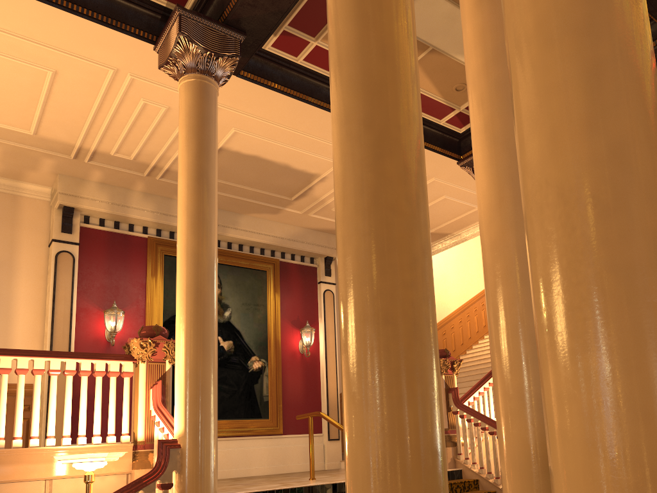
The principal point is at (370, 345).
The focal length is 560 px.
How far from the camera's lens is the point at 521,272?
7.89ft

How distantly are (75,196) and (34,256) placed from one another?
112cm

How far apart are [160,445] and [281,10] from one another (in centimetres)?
400

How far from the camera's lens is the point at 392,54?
2.02 m

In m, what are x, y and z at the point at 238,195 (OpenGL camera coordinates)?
(-2.35, 2.59, -9.61)

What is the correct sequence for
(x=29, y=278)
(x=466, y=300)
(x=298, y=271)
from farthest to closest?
1. (x=466, y=300)
2. (x=298, y=271)
3. (x=29, y=278)

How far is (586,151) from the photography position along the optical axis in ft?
4.12

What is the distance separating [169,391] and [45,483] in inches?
52.8

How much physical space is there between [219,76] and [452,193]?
5.57m

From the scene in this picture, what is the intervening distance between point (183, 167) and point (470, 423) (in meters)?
5.06

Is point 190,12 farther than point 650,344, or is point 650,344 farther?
point 190,12

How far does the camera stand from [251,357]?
410 inches

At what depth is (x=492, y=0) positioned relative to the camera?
265 cm

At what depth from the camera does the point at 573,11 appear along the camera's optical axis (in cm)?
132

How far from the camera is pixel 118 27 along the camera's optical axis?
5229mm

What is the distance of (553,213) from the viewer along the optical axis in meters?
1.29

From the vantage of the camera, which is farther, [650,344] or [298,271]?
[298,271]

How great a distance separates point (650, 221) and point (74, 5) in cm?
573

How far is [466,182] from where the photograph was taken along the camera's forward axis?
9.67m

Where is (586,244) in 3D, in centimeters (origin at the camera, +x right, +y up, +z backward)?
(47, 22, -123)

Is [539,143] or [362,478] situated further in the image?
[362,478]

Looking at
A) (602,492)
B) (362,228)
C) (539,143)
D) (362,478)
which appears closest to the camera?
(602,492)

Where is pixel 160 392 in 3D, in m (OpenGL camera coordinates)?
(-2.10, -0.46, -5.54)
